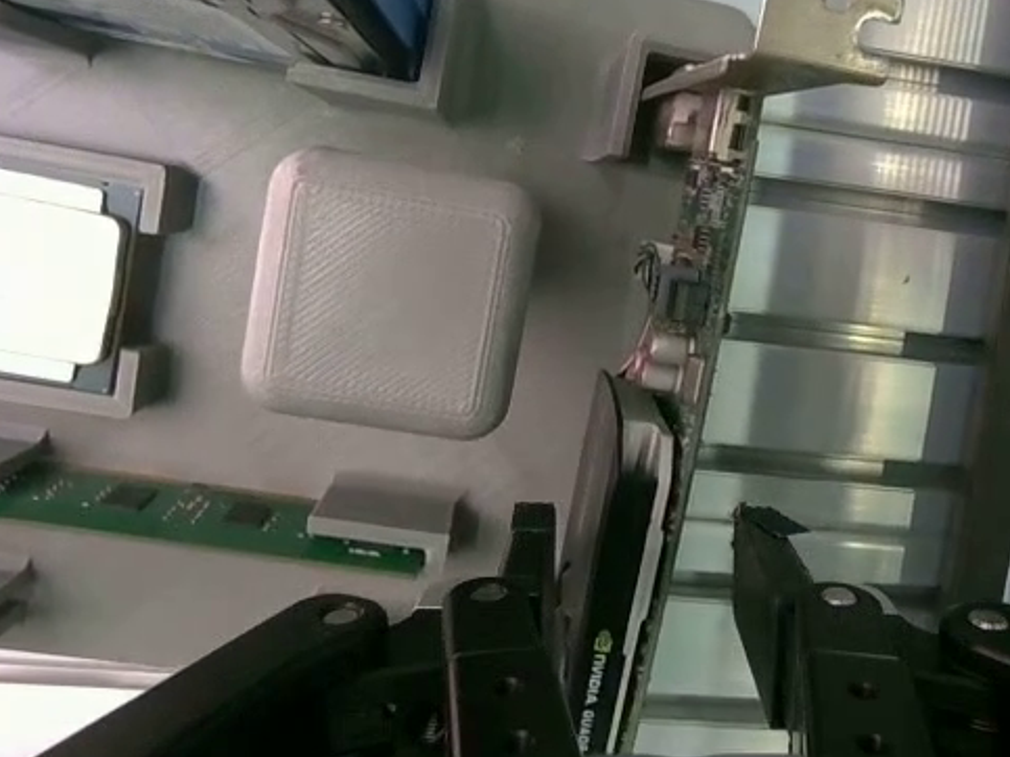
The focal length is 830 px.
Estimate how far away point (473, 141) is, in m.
0.223
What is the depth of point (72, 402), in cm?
20.7
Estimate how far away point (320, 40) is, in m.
0.156
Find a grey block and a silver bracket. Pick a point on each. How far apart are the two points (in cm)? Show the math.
Grey block: pixel (392, 270), depth ~ 8.7 cm
Silver bracket: pixel (806, 47), depth ~ 10.9 cm
Gap across the image ~ 5.7 cm
Depth gap = 10.9 - 8.7 = 2.2 cm
Straight-line distance = sqrt(gap across the image**2 + depth gap**2) = sqrt(5.7**2 + 2.2**2) = 6.1 cm
